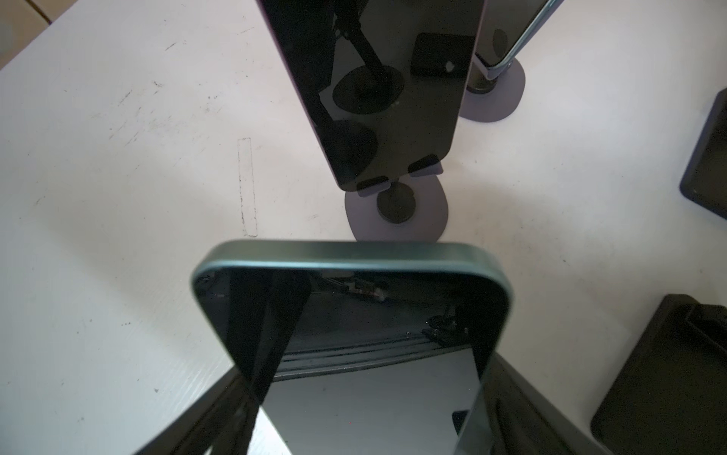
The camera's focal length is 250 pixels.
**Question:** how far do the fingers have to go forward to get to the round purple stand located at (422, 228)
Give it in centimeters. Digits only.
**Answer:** 12.0

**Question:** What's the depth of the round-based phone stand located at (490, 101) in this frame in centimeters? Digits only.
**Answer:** 23.5

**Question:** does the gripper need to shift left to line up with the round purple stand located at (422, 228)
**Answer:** Nope.

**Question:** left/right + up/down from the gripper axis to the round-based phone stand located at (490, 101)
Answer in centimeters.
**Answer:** 11.2 to the right / 7.3 up

